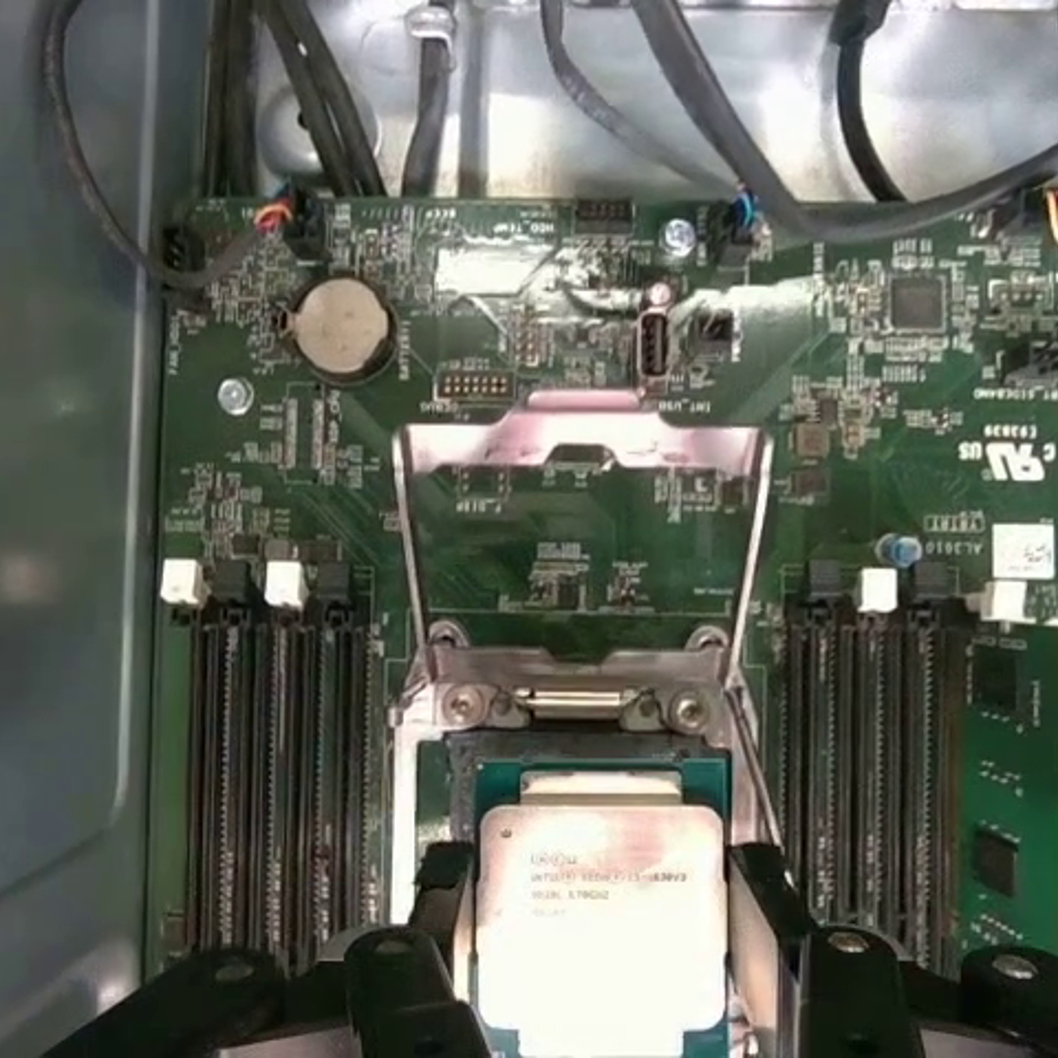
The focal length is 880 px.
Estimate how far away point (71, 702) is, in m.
0.16
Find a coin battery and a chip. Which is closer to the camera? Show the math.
Coin battery: pixel (340, 329), depth ≈ 18.3 cm
Chip: pixel (600, 937), depth ≈ 15.2 cm
Compare the depths: 15.2 < 18.3
Closer: chip
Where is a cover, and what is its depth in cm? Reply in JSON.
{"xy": [578, 426], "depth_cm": 13.9}
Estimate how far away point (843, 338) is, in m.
0.19
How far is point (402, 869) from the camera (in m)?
0.18
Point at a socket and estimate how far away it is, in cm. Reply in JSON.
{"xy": [446, 787], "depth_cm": 18.1}
